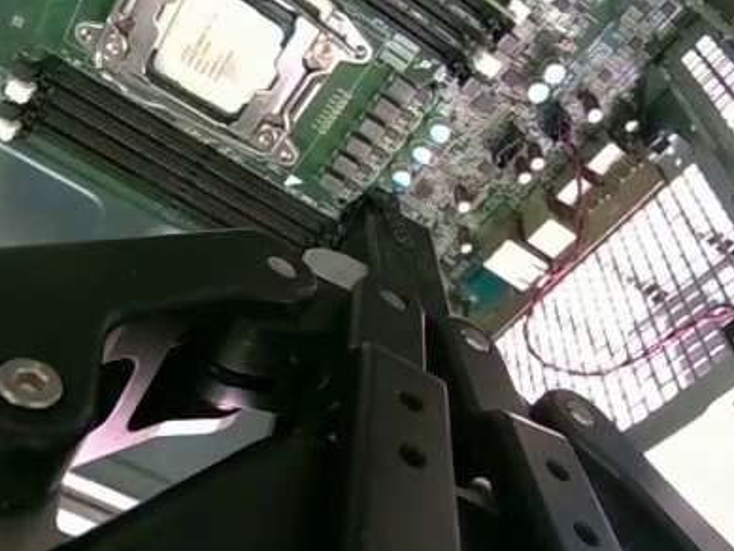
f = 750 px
How far do you reckon the point at (x=36, y=504) is from the motherboard socket seen at (x=223, y=46) in mm?
244 mm.
From the camera's point of view, which is nearer: the point at (x=653, y=74) or the point at (x=29, y=299)?
The point at (x=29, y=299).
distance from camera to the motherboard socket seen at (x=223, y=46) in mm?
290 mm.
What's the distance from my viewpoint to the point at (x=191, y=93) in mm?
305 mm.
What's the distance from my viewpoint to the point at (x=36, y=504) in mm?
75 mm.
